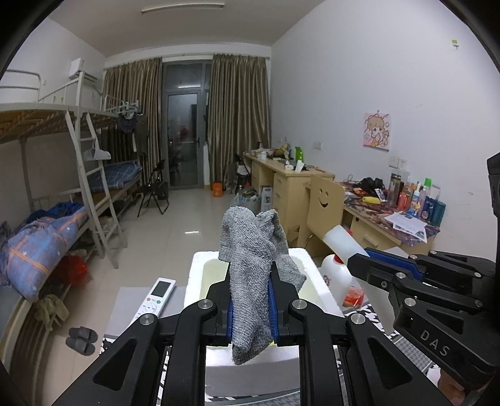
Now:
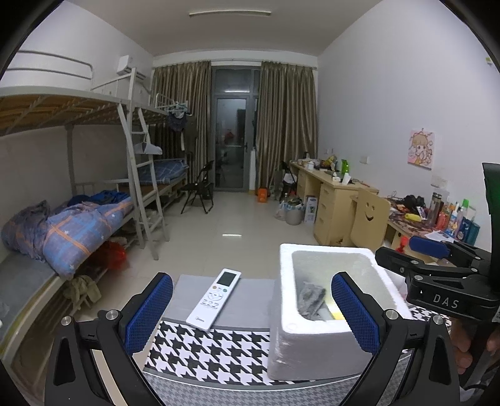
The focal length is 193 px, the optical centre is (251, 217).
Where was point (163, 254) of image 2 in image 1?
[122, 261]
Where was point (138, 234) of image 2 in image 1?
[97, 243]
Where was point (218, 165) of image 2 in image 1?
[172, 163]
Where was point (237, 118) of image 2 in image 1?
[191, 113]
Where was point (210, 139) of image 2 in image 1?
[162, 137]
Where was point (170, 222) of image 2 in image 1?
[127, 227]
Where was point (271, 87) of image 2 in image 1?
[222, 80]
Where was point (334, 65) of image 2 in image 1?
[287, 54]
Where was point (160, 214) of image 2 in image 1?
[115, 220]
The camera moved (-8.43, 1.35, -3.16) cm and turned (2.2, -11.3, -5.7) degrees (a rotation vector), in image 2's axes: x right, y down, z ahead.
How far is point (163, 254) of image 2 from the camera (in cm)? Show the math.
Match in image 1: (122, 261)
Lens distortion: too large to triangulate
Estimated depth ≈ 177.2 cm
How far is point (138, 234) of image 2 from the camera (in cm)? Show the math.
Match in image 1: (97, 243)
Lens distortion: too large to triangulate
Estimated depth ≈ 175.1 cm
